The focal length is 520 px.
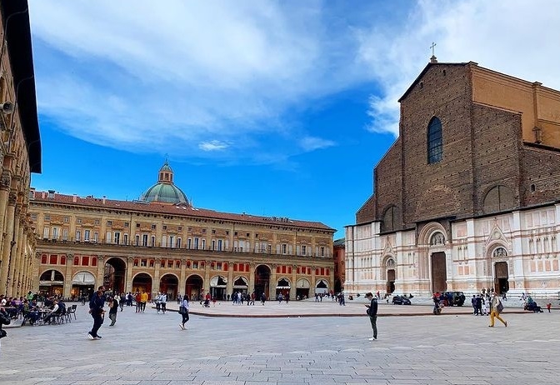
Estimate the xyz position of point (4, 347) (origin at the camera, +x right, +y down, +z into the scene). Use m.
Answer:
(-6.90, 3.87, 13.12)

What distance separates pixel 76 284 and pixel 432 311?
151ft

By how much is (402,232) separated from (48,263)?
41.5 metres

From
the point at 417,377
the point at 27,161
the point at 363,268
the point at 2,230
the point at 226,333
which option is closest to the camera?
the point at 417,377

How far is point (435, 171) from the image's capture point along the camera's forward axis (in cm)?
5191

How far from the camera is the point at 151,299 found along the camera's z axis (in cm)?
6222

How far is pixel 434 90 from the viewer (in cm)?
5333

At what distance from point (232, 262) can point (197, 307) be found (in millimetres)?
35164

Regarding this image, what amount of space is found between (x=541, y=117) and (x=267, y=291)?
4322 cm

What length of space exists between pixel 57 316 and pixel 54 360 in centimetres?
1231

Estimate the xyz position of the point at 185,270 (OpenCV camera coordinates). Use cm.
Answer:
(-1264, 1042, 6987)

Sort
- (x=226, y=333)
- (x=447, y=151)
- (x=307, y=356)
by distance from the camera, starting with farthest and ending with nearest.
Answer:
(x=447, y=151) > (x=226, y=333) > (x=307, y=356)

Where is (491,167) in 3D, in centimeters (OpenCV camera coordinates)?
(1855, -223, 4576)

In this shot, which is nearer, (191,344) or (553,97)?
(191,344)

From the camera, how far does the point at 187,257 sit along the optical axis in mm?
70184

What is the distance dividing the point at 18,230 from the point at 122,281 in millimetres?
38527

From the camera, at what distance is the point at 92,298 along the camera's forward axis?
15.3m

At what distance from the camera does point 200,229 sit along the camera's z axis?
2837 inches

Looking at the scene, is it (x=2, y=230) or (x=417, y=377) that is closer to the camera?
(x=417, y=377)

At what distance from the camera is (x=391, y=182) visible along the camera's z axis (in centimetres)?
5786

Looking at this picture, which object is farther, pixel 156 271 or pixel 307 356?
pixel 156 271

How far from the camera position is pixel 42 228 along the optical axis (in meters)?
62.4

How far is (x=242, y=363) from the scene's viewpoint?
34.1 ft
